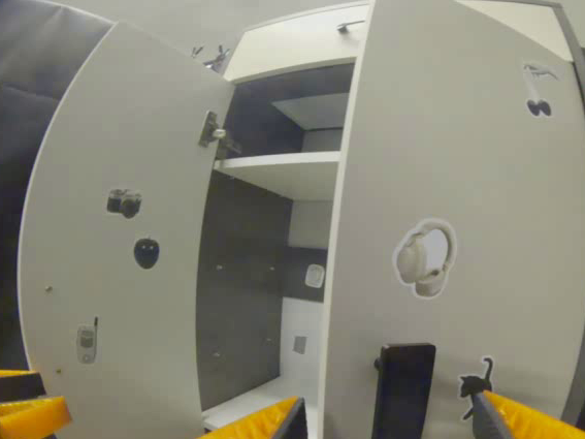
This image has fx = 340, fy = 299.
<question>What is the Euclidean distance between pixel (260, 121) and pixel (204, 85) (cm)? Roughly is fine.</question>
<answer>16</answer>
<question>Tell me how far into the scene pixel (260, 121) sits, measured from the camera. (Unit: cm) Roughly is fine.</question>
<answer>60</answer>
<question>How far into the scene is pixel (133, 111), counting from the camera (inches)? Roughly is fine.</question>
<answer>15</answer>
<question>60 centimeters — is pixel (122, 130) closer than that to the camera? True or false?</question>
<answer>True.</answer>
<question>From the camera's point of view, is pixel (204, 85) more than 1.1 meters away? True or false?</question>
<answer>False.</answer>
